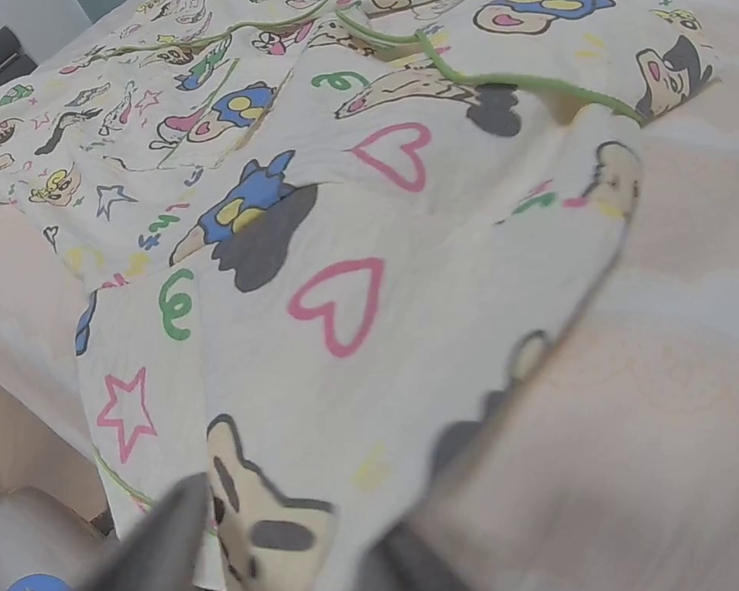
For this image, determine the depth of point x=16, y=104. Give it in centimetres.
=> Looks like 27 centimetres.
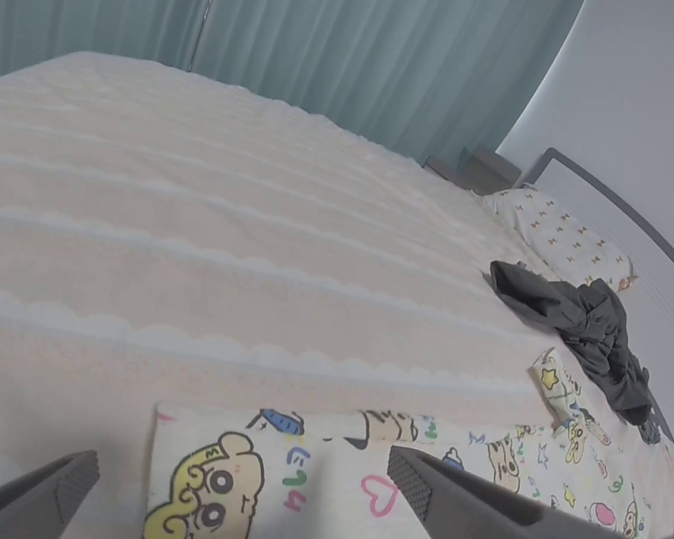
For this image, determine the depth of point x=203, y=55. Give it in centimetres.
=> Looks like 92 centimetres.
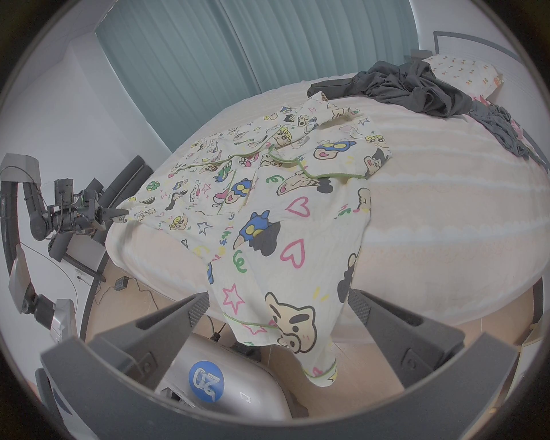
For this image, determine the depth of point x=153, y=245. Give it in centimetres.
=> Looks like 23 centimetres.
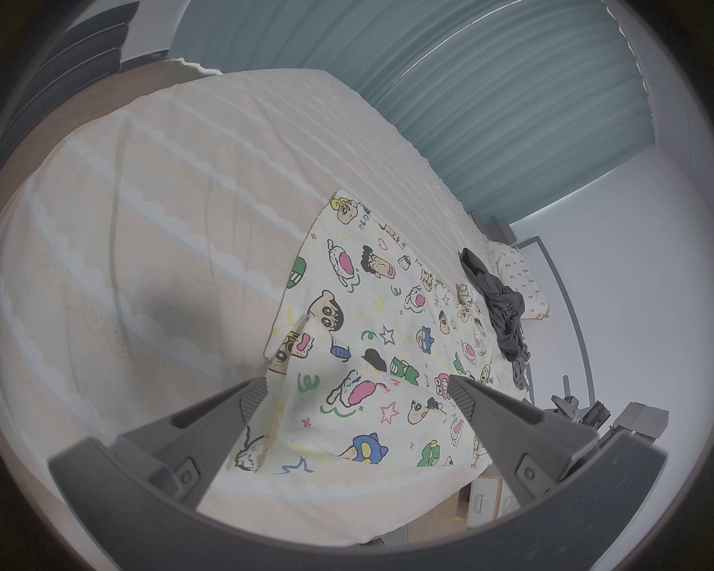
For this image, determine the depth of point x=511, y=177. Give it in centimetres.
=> Looks like 119 centimetres.
